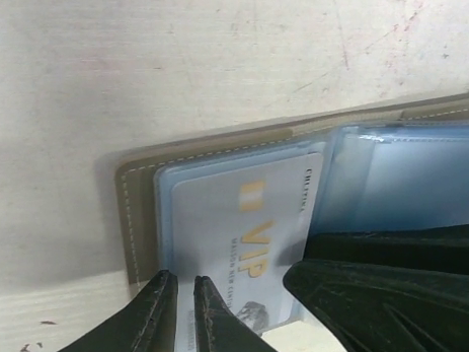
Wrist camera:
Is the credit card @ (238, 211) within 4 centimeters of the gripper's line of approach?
yes
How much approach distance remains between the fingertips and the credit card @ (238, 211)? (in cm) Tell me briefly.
1.7 centimeters in the pointing direction.
